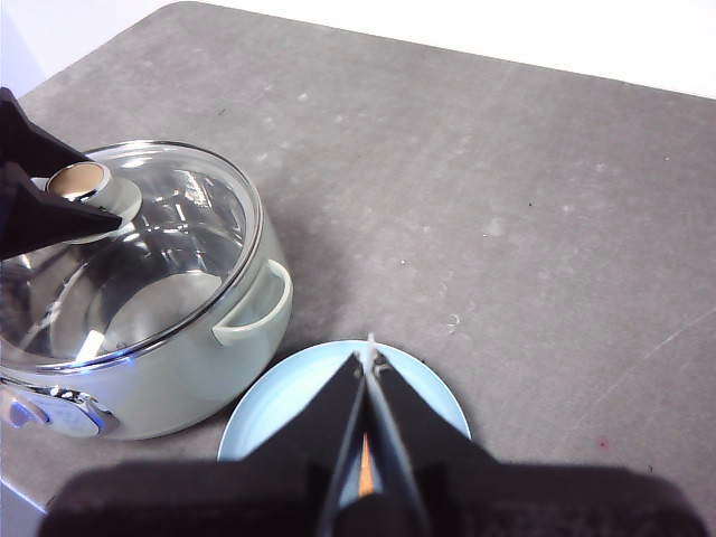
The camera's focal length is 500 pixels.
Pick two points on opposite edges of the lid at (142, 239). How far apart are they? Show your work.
Physical size ≈ 22.4 cm
Opposite edges: (43, 368), (210, 153)
Size in the image = √((210 − 43)² + (368 − 153)²) = 272 px
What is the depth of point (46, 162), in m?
0.379
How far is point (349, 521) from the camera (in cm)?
9.1
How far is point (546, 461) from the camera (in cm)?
39.9
